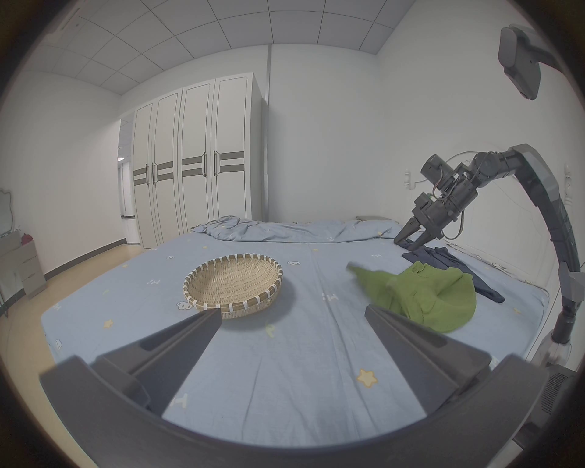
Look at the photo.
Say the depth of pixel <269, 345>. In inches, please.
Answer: 10.8
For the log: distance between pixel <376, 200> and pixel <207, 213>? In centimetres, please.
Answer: 196.9
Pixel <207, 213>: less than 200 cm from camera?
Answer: Yep
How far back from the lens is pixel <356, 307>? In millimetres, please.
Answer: 378
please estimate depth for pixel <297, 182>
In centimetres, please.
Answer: 183.2
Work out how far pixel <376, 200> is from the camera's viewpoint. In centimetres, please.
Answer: 186.3
